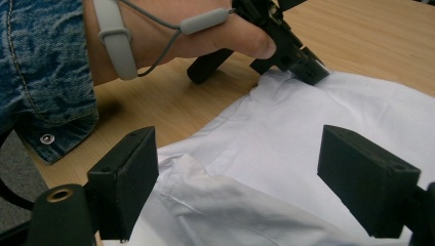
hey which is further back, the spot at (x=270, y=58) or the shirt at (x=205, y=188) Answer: The spot at (x=270, y=58) is further.
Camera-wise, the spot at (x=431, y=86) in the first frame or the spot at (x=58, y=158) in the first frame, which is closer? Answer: That would be the spot at (x=58, y=158) in the first frame.
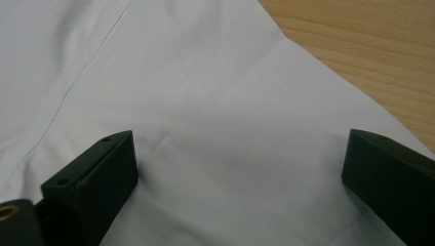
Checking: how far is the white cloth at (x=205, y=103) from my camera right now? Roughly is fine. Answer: The depth is 12 cm.
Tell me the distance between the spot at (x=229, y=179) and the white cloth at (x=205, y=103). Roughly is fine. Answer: The distance is about 4 cm.
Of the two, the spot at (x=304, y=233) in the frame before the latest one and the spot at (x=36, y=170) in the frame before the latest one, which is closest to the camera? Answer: The closer one is the spot at (x=304, y=233) in the frame before the latest one.
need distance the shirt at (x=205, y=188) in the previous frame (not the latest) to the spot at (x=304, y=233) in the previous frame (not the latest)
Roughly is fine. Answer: Roughly 7 cm in a straight line.
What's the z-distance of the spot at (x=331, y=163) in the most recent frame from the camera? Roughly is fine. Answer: About 10 cm.
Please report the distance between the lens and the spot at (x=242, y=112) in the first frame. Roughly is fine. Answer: The depth is 23 cm.
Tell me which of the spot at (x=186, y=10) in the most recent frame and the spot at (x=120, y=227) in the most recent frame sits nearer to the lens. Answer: The spot at (x=120, y=227) in the most recent frame, I think.
